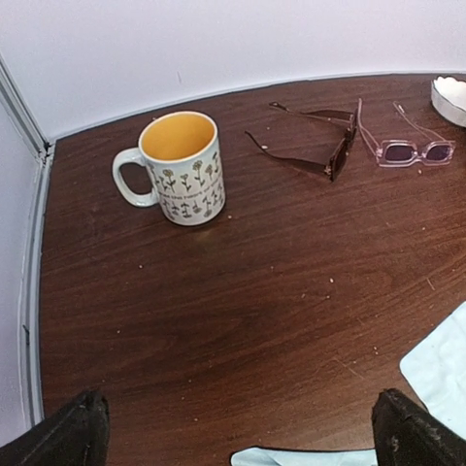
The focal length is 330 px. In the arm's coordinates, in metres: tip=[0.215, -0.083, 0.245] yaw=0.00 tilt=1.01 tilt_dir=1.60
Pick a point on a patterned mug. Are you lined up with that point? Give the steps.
Patterned mug: pixel (184, 159)
Where the gripper would land if lowered straight down: (253, 426)
Error right in the picture ≈ -0.062 m
Error up in the picture ≈ 0.238 m
Picture right, in the arm's axes = (cos(yaw), sin(yaw)) = (cos(0.00), sin(0.00)) = (1.000, 0.000)
Picture up, in the arm's axes = (-sin(yaw), cos(yaw)) = (0.000, 1.000)
Move = error right * picture right + error up * picture up = -0.062 * (1.000, 0.000) + 0.238 * (0.000, 1.000) = (-0.062, 0.238) m
Goal = tip + move = (0.215, -0.083) + (-0.062, 0.238) = (0.153, 0.155) m
Distance to move = sqrt((-0.062)^2 + 0.238^2) = 0.246 m
Lined up (within 0.02 m)? 0.246 >= 0.02, so no
